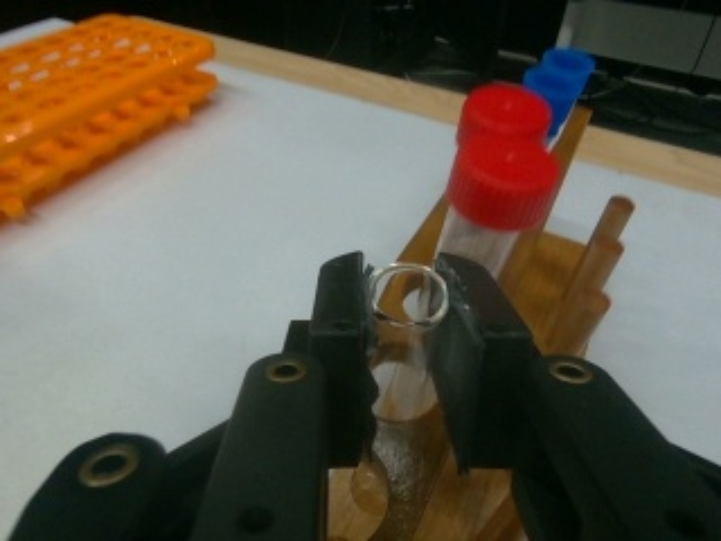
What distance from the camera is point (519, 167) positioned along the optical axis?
9.5cm

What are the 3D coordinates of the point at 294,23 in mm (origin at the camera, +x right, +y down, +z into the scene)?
(-201, -745, 1468)

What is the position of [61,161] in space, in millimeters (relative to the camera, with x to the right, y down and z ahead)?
(-185, -68, 298)

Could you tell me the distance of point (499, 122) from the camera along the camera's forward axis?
0.364 feet

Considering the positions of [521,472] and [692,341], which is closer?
[521,472]

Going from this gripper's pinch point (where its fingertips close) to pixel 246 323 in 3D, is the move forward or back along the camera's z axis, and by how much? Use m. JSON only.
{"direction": "forward", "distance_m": 0.122}

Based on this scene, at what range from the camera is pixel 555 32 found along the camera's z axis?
1870mm

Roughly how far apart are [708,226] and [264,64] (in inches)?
16.29

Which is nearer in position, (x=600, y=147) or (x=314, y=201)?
(x=314, y=201)

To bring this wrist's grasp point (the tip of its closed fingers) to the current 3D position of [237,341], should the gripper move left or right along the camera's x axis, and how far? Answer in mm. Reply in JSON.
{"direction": "left", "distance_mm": 64}

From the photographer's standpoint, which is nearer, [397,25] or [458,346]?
[458,346]

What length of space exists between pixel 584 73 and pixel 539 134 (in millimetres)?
63

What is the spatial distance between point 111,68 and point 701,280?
389 mm

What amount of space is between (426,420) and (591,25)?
1649mm

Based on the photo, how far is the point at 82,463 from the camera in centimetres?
5.8

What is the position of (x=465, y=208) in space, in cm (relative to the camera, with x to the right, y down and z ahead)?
(2.1, -1.2, 9.9)

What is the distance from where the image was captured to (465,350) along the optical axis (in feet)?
0.264

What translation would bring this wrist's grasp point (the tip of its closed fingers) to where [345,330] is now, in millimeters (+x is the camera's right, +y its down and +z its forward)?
(-9, 3, -35)

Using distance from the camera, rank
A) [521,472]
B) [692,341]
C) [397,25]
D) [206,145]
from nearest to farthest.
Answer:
[521,472] → [692,341] → [206,145] → [397,25]

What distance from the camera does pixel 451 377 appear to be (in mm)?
86

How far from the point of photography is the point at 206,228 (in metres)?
0.284

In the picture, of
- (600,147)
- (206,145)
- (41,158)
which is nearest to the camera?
(41,158)

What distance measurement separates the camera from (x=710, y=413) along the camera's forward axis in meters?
0.205

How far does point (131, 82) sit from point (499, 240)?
1.000ft

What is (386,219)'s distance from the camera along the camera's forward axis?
29.3 centimetres

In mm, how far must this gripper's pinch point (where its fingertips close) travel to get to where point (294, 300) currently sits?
139

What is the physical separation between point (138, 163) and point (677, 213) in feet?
1.150
